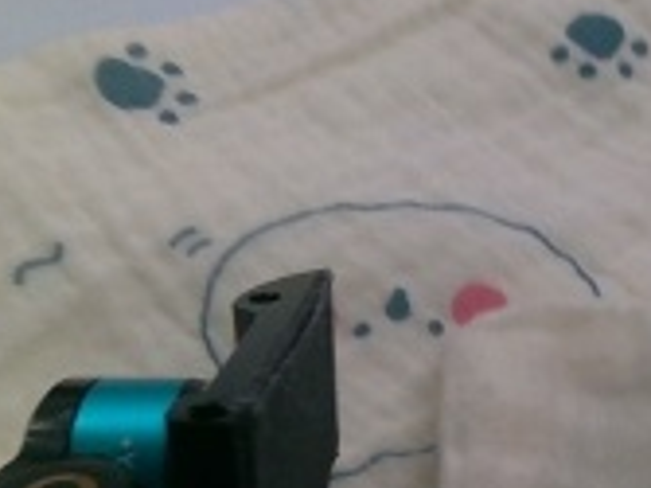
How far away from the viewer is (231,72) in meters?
0.158

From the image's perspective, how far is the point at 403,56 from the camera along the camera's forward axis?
6.26 inches

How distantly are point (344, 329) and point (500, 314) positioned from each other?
2.3cm

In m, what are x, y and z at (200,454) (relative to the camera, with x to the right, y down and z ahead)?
(-0.010, 0.017, 0.070)

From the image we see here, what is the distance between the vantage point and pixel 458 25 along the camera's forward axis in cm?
16.4

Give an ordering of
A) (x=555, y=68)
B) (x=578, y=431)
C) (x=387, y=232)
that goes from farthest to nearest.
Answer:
(x=555, y=68) → (x=387, y=232) → (x=578, y=431)

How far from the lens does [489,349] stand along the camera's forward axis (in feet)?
0.393

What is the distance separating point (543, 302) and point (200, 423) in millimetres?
70

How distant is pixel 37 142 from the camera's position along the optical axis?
0.150 meters

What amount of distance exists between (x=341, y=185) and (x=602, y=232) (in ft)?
0.143

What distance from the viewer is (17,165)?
0.484ft

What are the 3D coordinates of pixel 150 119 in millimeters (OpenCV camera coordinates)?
(-29, -21, 153)

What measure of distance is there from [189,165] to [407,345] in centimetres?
4.9

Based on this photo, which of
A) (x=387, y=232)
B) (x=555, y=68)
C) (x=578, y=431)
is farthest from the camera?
(x=555, y=68)

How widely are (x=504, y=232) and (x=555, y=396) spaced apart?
0.101ft

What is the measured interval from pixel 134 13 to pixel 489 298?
8.9 centimetres

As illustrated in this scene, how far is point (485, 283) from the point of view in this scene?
0.129 meters

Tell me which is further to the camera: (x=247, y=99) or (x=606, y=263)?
(x=247, y=99)

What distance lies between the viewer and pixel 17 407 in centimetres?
12.2

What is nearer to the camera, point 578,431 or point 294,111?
point 578,431

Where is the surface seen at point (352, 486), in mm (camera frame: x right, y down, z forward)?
(4, 32, 112)

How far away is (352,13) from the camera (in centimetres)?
16.7
